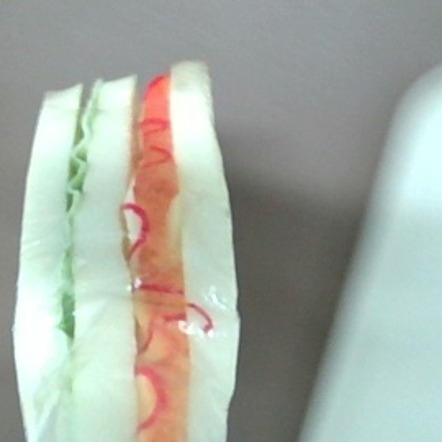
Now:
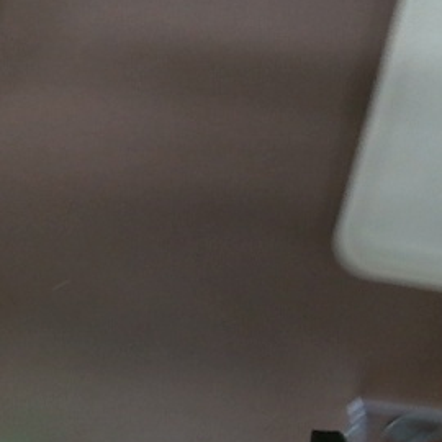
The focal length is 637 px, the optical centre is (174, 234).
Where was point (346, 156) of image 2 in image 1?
[297, 398]
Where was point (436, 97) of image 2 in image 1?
[417, 334]
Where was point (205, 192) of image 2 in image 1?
hidden
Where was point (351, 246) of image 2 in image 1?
out of view
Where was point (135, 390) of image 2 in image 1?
out of view
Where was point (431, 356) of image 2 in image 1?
out of view
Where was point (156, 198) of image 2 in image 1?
hidden
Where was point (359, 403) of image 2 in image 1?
out of view
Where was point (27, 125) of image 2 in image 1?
out of view
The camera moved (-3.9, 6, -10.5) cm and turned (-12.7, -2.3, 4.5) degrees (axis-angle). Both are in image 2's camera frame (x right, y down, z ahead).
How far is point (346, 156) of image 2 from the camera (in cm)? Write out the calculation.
Match in image 1: (297, 398)
Lens distortion: small
Without the rotation = (297, 398) rotated by (12.7, 2.3, -4.5) degrees = (327, 243)
Shift in y = 243 - 156 = 87 px
Pixels from centre = 243 - 234 = 9 px
Depth = (focal length × move down - pixels from centre × move ahead) / shift = (637 × 6 - 9 × (-10.5)) / 87 = (3822 - (-94.5)) / 87 = 3916.5 / 87 = 45.0 cm
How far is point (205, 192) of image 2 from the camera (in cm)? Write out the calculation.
Match in image 1: hidden, so can't triangulate
Estimated depth ≈ 46.4 cm
